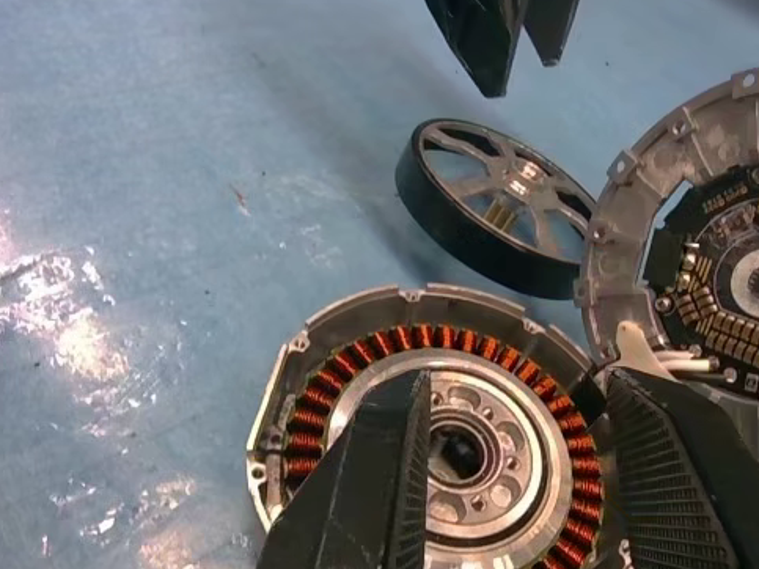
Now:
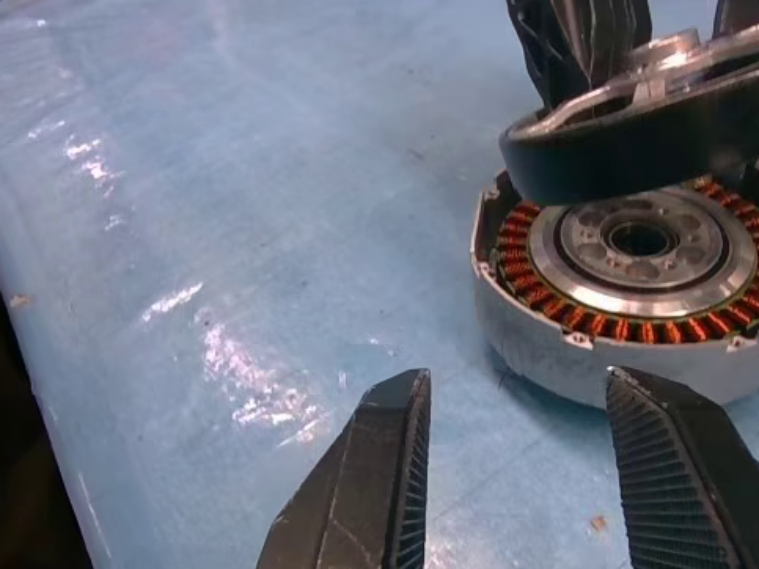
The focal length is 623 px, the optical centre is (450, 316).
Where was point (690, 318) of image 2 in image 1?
out of view
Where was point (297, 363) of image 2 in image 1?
out of view
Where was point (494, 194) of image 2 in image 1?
[302, 347]
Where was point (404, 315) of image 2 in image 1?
[161, 449]
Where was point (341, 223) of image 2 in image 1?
[113, 279]
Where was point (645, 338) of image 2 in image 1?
out of view
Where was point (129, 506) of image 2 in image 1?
out of view
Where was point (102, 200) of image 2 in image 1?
out of view
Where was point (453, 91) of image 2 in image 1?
[304, 114]
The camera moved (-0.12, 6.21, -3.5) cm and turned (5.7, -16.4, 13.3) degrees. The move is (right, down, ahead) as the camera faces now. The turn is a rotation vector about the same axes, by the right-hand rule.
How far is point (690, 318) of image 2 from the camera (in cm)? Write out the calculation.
Match in image 1: out of view, so can't triangulate
Depth ~ 15.2 cm
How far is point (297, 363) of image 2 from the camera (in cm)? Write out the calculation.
Match in image 1: out of view, so can't triangulate
Depth ~ 19.3 cm
